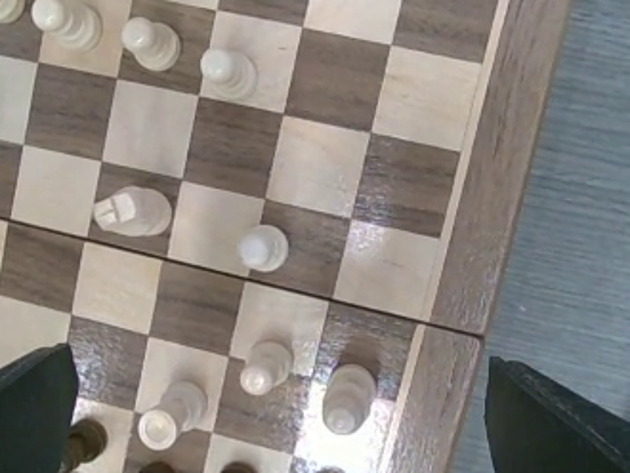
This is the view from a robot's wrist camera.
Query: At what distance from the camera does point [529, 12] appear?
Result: Its depth is about 24.8 centimetres.
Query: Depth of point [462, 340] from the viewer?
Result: Maybe 25.4 centimetres.
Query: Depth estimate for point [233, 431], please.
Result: Looks like 26.6 centimetres.
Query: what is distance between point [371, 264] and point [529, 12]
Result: Around 9.6 centimetres, point to point.
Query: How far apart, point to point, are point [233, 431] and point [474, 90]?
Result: 14.5 centimetres or so.
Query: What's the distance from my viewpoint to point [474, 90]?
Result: Around 25.1 centimetres.
